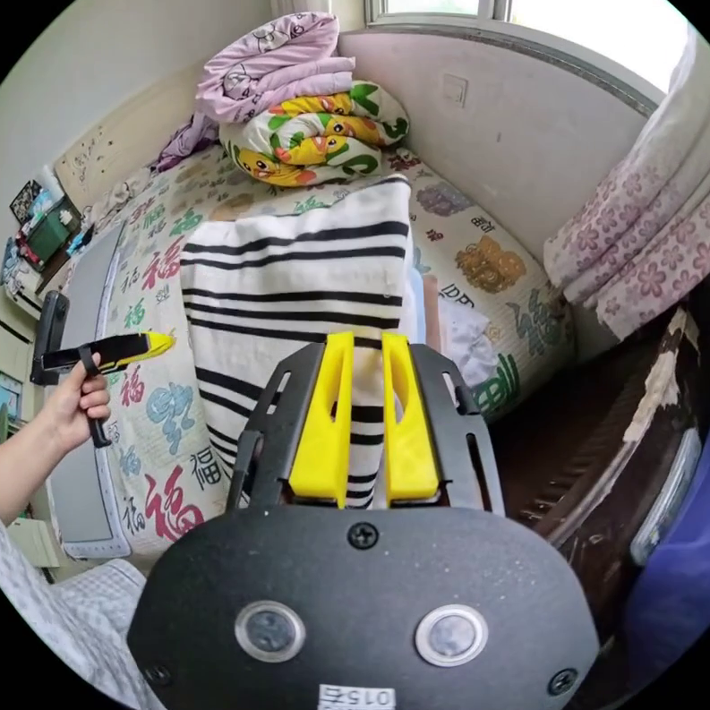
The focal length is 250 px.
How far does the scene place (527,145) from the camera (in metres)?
0.401

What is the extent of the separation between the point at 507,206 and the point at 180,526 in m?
1.171

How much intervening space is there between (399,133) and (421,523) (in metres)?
1.114

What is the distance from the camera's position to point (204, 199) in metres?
0.830

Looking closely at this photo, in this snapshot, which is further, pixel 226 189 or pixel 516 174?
pixel 226 189

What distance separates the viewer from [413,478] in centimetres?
6.1

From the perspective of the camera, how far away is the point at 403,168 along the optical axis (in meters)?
0.762

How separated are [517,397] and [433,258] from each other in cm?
40.3

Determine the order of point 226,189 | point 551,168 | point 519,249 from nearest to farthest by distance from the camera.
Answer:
point 551,168, point 519,249, point 226,189

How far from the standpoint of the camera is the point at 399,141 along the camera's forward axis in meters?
0.793

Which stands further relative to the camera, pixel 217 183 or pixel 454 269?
pixel 217 183

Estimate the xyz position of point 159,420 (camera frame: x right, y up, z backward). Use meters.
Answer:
(-0.469, -0.160, -0.494)

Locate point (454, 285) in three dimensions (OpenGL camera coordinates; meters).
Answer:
(0.241, 0.168, -0.568)

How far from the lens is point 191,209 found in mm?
815

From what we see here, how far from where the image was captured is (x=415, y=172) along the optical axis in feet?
2.452

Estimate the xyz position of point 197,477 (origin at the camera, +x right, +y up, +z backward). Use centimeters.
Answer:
(-33.5, -26.1, -44.4)

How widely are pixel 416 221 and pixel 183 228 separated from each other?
33.16 inches

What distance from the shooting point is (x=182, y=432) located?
482 mm

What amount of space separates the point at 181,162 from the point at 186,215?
81.8cm

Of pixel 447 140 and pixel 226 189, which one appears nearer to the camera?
pixel 447 140

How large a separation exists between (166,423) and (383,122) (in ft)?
3.786

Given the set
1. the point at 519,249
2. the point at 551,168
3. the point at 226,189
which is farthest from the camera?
the point at 226,189

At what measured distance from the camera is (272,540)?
45 mm
